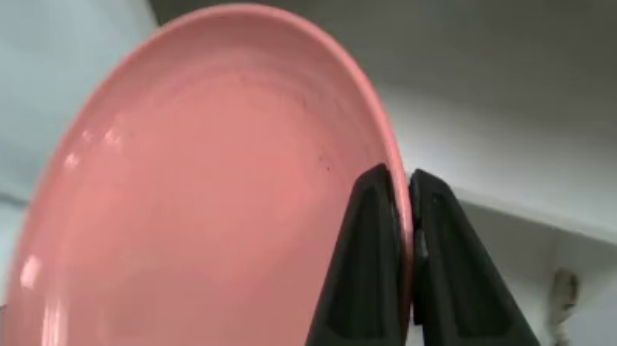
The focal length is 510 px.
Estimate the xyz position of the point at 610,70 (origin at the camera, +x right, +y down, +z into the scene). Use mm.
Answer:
(247, -85, 392)

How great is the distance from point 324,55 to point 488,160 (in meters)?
0.26

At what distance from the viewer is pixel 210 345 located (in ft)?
0.51

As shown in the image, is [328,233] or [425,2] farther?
[425,2]

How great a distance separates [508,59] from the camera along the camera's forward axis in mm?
409

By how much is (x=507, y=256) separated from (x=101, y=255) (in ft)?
1.64

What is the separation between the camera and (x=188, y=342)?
0.529 ft

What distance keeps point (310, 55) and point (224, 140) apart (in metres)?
0.04

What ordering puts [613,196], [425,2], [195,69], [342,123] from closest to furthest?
[342,123] → [195,69] → [613,196] → [425,2]

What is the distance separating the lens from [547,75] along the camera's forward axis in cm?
39.7

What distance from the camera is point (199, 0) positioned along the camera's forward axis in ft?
1.57

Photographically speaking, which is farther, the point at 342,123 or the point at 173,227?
the point at 173,227

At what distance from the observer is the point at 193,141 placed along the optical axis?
0.17 meters

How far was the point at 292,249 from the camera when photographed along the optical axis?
145 millimetres

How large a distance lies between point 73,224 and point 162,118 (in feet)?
0.17

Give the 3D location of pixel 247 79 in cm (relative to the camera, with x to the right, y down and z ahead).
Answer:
(-1.8, -2.8, 16.0)

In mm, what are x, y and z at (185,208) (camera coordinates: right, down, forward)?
(-40, 12, 172)

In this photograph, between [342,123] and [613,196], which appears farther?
[613,196]

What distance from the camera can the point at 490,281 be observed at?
3.27 inches

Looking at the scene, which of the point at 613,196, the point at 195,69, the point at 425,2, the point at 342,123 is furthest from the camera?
the point at 425,2

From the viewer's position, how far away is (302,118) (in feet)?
0.48

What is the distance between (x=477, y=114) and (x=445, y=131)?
0.03 meters

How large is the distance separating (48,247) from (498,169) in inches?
11.29
